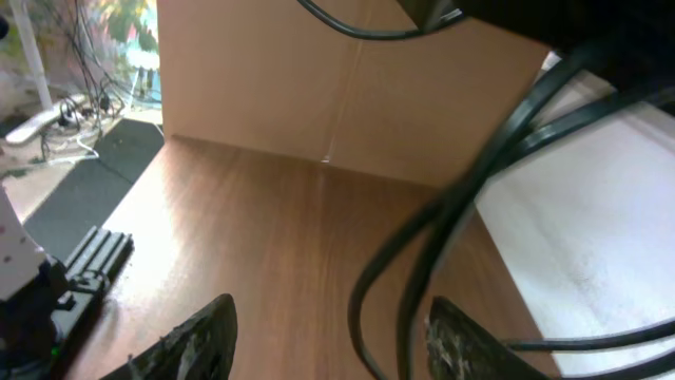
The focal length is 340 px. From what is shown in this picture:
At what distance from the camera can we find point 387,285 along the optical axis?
2.095ft

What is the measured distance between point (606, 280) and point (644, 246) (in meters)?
0.08

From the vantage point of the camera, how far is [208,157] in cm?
80.1

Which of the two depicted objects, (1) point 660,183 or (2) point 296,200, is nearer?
(1) point 660,183

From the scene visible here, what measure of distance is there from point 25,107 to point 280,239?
7.614 feet

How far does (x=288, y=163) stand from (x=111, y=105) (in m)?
2.05

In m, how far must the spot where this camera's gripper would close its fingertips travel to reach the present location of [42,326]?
0.44

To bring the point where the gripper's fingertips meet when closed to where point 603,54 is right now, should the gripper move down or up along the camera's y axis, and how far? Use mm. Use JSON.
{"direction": "up", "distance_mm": 63}

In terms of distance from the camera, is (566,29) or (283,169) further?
(283,169)

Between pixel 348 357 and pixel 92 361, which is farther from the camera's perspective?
pixel 348 357

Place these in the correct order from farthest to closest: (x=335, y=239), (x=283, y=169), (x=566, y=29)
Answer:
(x=283, y=169) → (x=335, y=239) → (x=566, y=29)

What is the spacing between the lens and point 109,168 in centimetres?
179.6

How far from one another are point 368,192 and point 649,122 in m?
0.53

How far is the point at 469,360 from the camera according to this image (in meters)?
0.07

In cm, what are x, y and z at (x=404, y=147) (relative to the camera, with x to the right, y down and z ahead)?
(17.9, -10.8, 87.9)

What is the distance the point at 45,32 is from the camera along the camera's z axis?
2.05m

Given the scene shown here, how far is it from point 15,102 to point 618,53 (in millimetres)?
2840

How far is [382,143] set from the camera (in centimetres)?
86.9

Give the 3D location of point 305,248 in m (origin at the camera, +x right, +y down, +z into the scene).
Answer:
(-0.056, 0.114, 0.657)

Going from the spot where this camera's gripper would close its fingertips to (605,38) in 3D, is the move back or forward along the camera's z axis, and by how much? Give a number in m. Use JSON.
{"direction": "back", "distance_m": 0.024}

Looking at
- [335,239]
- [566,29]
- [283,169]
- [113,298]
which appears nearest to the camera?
[566,29]

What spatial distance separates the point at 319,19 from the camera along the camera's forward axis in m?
0.68

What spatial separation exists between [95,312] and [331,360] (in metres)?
0.34

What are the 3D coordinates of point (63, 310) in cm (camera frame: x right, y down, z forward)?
(-34.5, 15.5, 43.2)

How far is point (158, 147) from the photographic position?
80.09 inches

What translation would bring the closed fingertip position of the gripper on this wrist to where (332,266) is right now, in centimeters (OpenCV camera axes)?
(-0.3, 10.9, 54.6)

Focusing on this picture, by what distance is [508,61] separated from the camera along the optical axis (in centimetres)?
75.8
